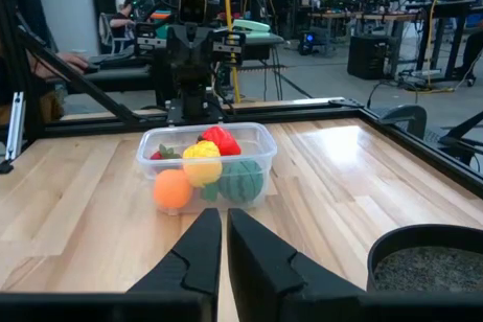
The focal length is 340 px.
<question>how wide the orange at (x=173, y=188) is? Give it in cm.</question>
<answer>around 4.8 cm</answer>
